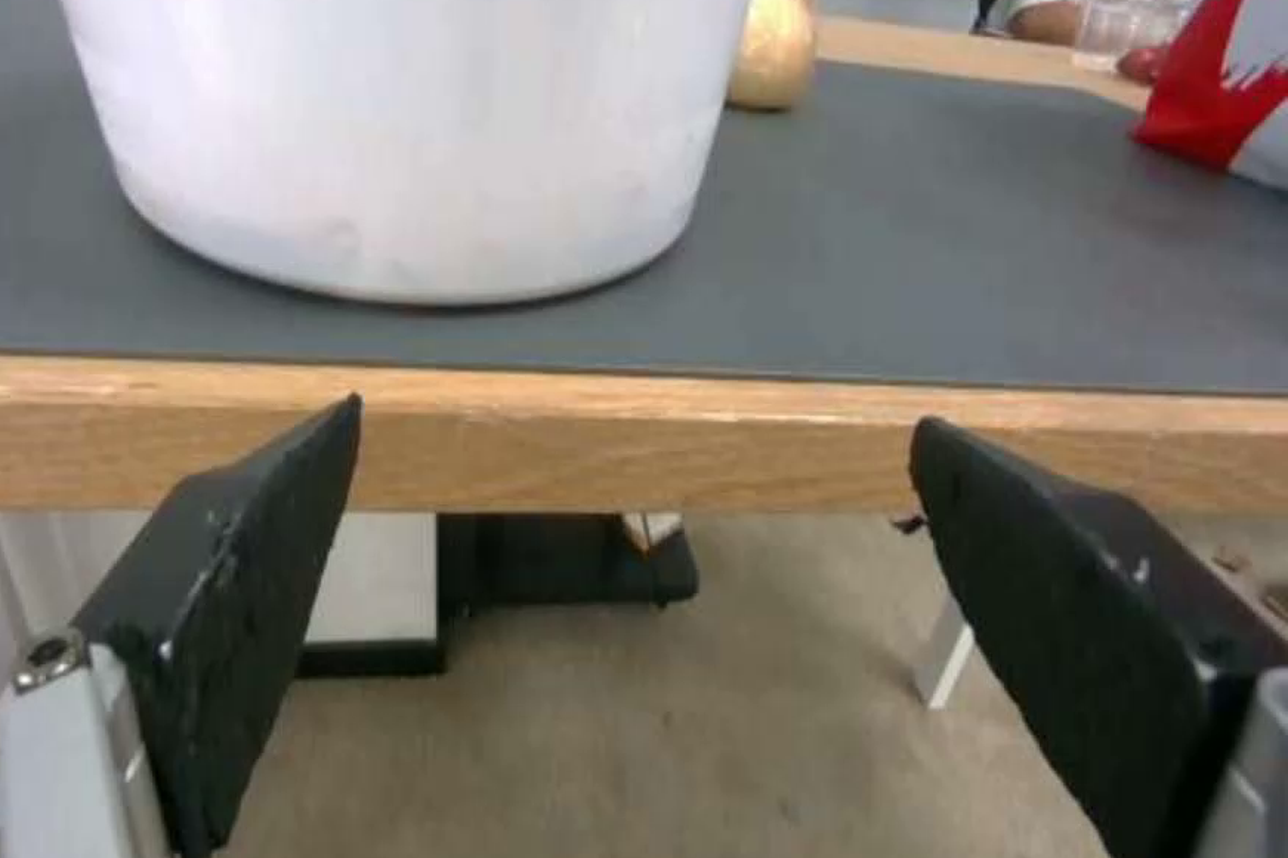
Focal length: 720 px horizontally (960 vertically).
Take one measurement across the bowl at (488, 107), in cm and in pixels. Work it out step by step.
Physical size: about 18.1 cm
Edge pixels: (93, 107), (722, 107)
Size in pixels = 722 - 93 = 629 px
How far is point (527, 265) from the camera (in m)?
0.20
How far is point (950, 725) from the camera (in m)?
1.17
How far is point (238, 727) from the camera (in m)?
0.09
